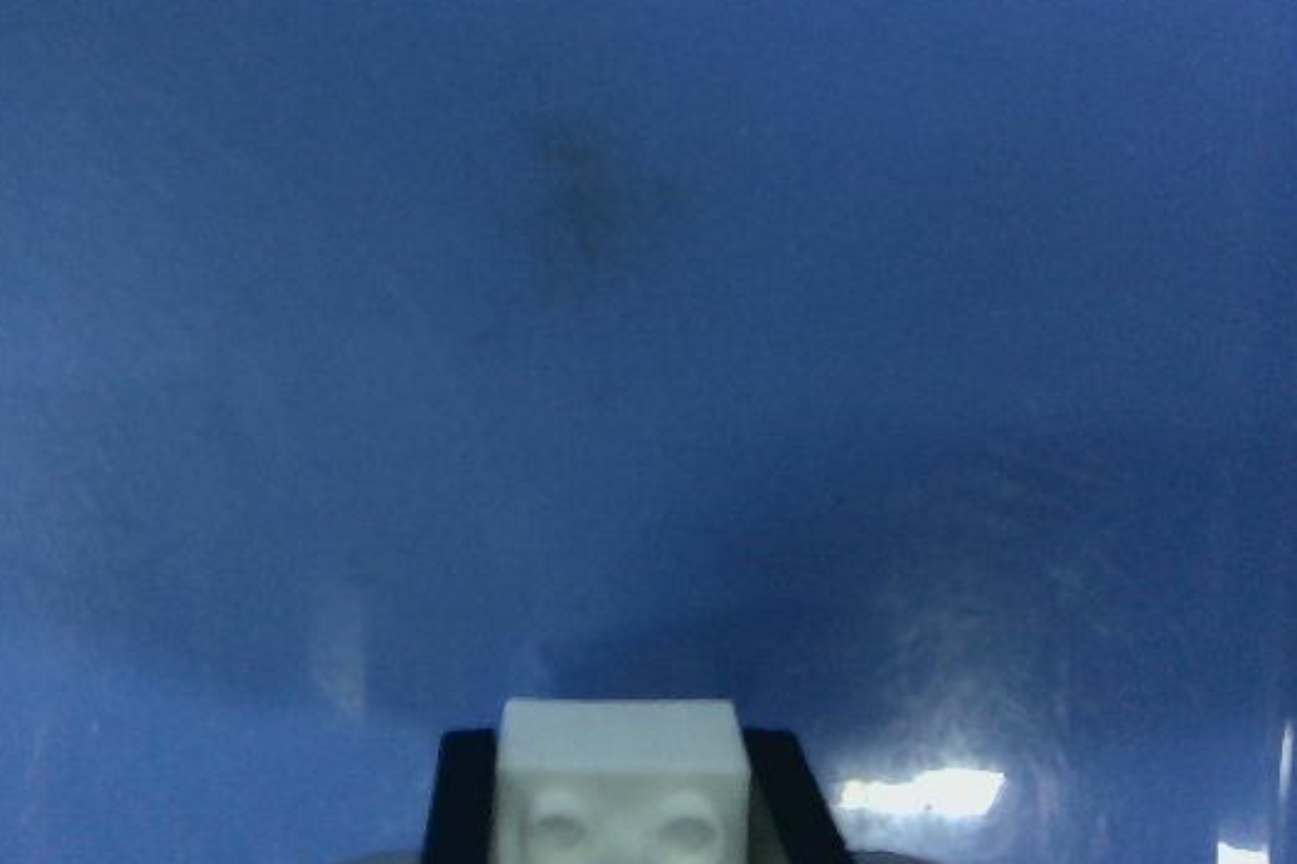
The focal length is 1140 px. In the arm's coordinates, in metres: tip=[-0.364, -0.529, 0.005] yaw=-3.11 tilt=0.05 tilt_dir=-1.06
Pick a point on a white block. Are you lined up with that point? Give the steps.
White block: pixel (621, 820)
Where the gripper would land: (628, 789)
Error right in the picture ≈ -0.002 m
Error up in the picture ≈ 0.002 m
Picture right, in the arm's axes = (cos(yaw), sin(yaw)) = (cos(-3.11), sin(-3.11)) = (-1.000, -0.032)
Picture up, in the arm's axes = (-sin(yaw), cos(yaw)) = (0.032, -1.000)
Move = error right × picture right + error up × picture up = -0.002 × (-1.000, -0.032) + 0.002 × (0.032, -1.000) = (0.002, -0.002) m
Target = tip + move = (-0.364, -0.529) + (0.002, -0.002) = (-0.362, -0.531) m
Distance to move = √(0.002² + (-0.002)²) = 0.003 m
Lined up (within 0.02 m)? 0.003 < 0.02, so yes
